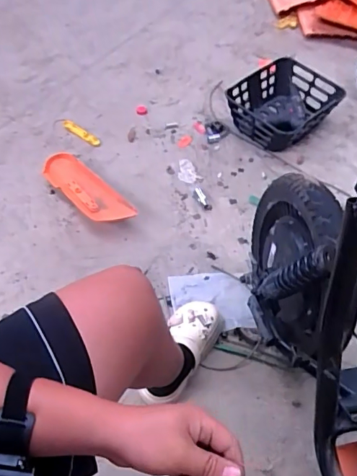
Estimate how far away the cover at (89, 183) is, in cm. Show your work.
Edges: (48, 157), (123, 220)
Physical size ~ 28.0 cm
Size in pixels = sqrt((123 - 48)**2 + (220 - 157)**2) = 98 px
Focal length ~ 460 px
Distance from the camera = focal length * physical size / size in pixels = 460 * 28.0 / 98 = 131.4 cm
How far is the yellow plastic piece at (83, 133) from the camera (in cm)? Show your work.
Edges: (62, 121), (100, 145)
Physical size ~ 14.4 cm
Size in pixels = sqrt((100 - 62)**2 + (145 - 121)**2) = 45 px
Distance from the camera = focal length * physical size / size in pixels = 460 * 14.4 / 45 = 147.2 cm
